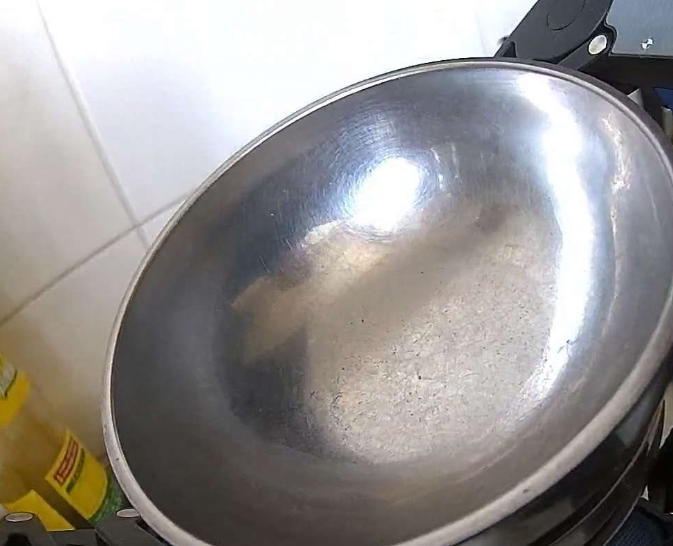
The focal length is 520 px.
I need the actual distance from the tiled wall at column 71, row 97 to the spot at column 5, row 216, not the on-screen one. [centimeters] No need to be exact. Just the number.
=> 11
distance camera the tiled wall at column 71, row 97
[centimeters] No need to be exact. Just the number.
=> 37
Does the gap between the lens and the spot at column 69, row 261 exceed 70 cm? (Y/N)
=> N
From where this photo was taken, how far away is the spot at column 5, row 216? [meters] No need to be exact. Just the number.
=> 0.36
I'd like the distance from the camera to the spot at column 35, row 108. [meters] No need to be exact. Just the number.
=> 0.35
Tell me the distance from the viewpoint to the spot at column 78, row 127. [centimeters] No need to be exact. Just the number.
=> 38
